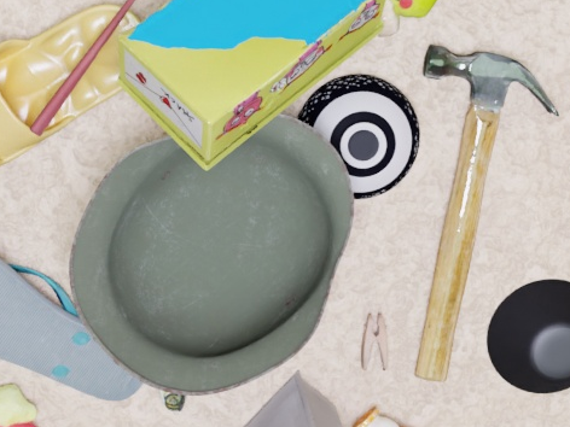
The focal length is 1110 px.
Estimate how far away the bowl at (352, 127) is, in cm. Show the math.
Edges: (329, 80), (400, 181)
Physical span across the line of sight ≈ 11.7 cm
Span in the image = sqrt((400 - 329)^2 + (181 - 80)^2) = 123 px
Depth = focal length * physical span / span in the image = 1110 * 11.7 / 123 = 105.6 cm
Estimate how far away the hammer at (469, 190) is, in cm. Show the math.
Edges: (444, 46), (438, 380)
Physical span across the line of sight ≈ 33.0 cm
Span in the image = sqrt((444 - 438)^2 + (380 - 46)^2) = 334 px
Depth = focal length * physical span / span in the image = 1110 * 33.0 / 334 = 109.7 cm
